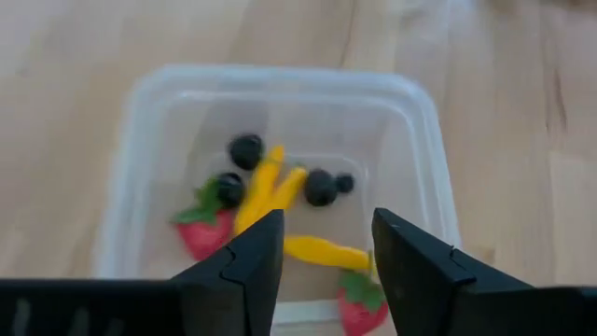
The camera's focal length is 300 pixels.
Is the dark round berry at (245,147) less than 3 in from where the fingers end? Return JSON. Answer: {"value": false}
